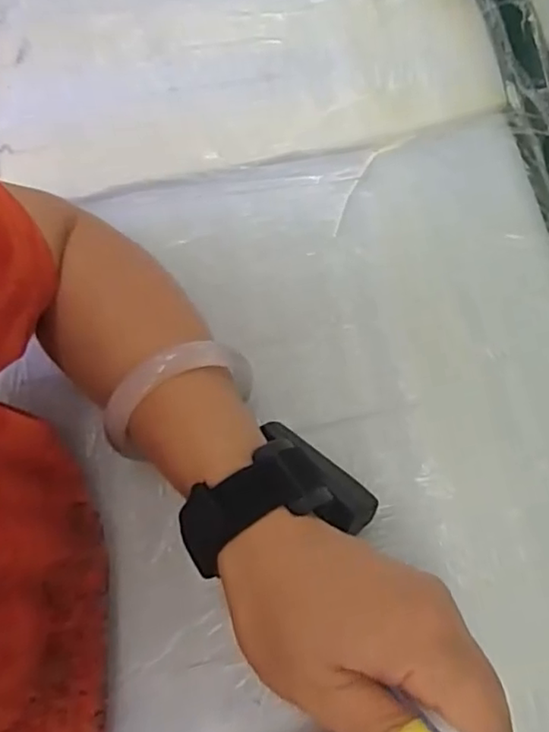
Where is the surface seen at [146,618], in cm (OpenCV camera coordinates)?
(-6.2, 12.8, 33.8)

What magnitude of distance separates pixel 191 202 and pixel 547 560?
30.5cm

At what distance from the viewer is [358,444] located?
0.352 m

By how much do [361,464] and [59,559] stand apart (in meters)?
0.158

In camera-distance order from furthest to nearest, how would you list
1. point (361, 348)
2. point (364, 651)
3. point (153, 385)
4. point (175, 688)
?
point (361, 348) > point (175, 688) > point (153, 385) > point (364, 651)

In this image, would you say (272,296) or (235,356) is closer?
(235,356)

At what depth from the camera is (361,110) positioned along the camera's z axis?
39.9cm

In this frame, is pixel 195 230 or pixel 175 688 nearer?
pixel 175 688

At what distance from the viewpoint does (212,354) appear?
294mm

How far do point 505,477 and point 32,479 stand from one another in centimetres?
24.0

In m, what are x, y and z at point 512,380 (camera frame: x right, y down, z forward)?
(0.144, 0.008, 0.342)

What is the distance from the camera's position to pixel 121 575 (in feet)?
1.139

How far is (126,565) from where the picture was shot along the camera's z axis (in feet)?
1.144

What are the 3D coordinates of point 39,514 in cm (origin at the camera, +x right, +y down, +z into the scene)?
(-9.6, 6.1, 28.1)

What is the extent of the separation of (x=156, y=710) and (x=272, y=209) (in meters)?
0.287

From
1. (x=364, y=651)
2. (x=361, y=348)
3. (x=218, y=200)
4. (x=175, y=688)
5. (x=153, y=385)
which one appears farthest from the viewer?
(x=218, y=200)

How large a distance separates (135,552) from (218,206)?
0.214 m

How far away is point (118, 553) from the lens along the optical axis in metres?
0.351

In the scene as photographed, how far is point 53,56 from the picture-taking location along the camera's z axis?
1.417 feet

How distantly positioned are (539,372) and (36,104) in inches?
14.85

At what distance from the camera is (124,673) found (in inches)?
13.00

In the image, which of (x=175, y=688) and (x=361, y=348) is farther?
(x=361, y=348)

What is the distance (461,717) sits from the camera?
0.205 metres
